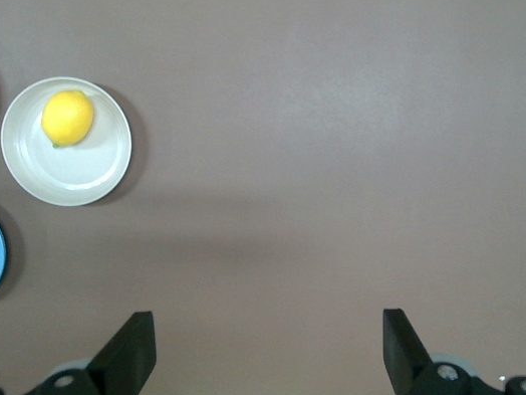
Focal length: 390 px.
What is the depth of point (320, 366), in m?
0.66
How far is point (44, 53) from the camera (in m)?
0.60
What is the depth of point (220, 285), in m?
0.64
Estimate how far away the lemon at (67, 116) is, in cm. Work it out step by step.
Actual size ≈ 8.1 cm
Opposite edges: (67, 90), (67, 146)
Size in the image = 146 - 90 = 56 px
Depth = focal length * actual size / size in the image = 390 * 8.1 / 56 = 56.4 cm
